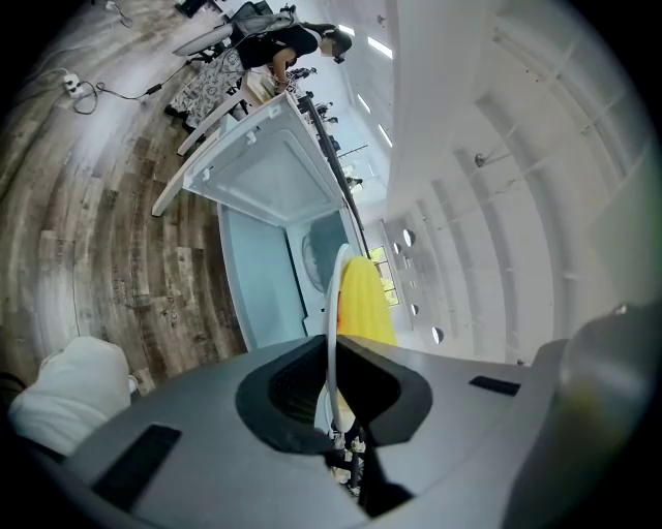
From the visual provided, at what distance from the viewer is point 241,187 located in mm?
279

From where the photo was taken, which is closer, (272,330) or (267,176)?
(267,176)

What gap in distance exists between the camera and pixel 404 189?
422.9cm

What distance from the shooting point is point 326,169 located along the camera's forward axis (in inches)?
12.09

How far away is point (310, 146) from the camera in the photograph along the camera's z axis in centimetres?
23.2

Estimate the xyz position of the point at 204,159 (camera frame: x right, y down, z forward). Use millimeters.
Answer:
(-208, -173, 188)

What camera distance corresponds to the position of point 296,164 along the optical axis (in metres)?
0.270

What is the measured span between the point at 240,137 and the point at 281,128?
62mm

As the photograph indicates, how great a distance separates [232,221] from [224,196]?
67mm

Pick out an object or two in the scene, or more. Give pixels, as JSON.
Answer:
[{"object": "plate", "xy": [334, 301]}, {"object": "corn", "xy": [365, 305]}]

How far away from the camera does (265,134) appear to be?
183 millimetres

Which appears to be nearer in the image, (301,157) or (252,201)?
(301,157)

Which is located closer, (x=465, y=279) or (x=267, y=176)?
(x=267, y=176)

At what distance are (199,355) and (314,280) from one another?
87.0 cm

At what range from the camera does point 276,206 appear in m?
0.401

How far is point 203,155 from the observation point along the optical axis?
18.2 centimetres

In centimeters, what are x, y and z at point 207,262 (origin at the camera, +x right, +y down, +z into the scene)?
(-85.4, -0.4, 92.3)

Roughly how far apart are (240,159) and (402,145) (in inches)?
138.51
